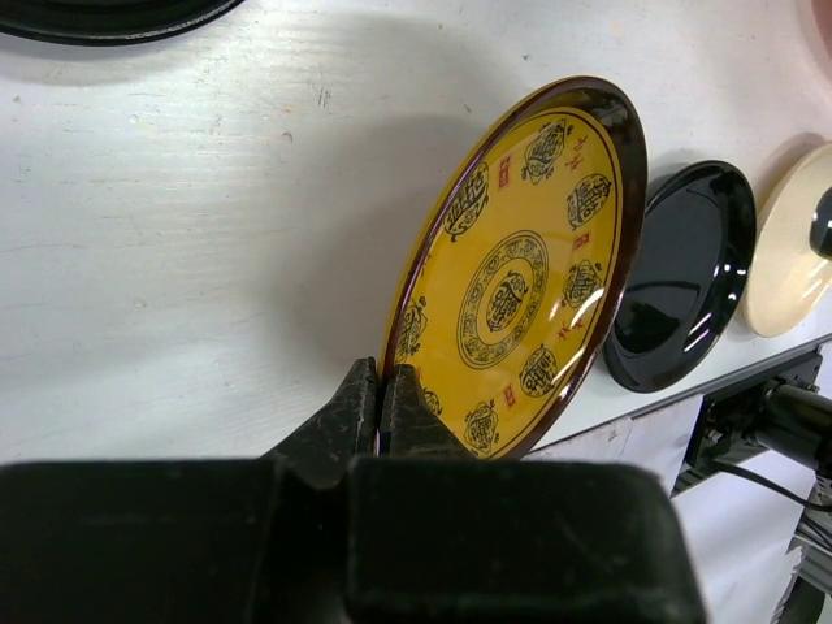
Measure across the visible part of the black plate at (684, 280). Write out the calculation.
Actual size ≈ 14.8 cm
Opposite edges: (652, 391), (720, 162)
Size in the image = √((720 - 652)² + (391 - 162)²) = 239 px
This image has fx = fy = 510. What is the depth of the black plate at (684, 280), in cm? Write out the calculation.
Distance from the camera = focal length × actual size / size in the image = 510 × 14.8 / 239 = 31.6 cm
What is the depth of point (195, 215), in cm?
17.6
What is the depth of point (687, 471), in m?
0.459
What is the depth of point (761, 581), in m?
0.712
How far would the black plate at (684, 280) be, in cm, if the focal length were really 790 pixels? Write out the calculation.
Distance from the camera = focal length × actual size / size in the image = 790 × 14.8 / 239 = 48.9 cm
